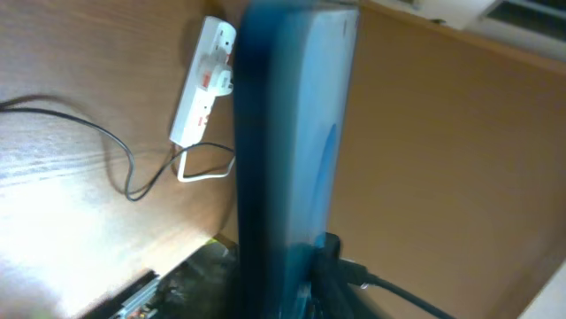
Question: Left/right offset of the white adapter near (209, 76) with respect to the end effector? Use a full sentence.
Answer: With respect to the gripper tips, the lateral displacement of the white adapter near (209, 76) is 108 millimetres to the left.

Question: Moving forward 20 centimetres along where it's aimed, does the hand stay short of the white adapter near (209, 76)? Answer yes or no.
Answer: yes

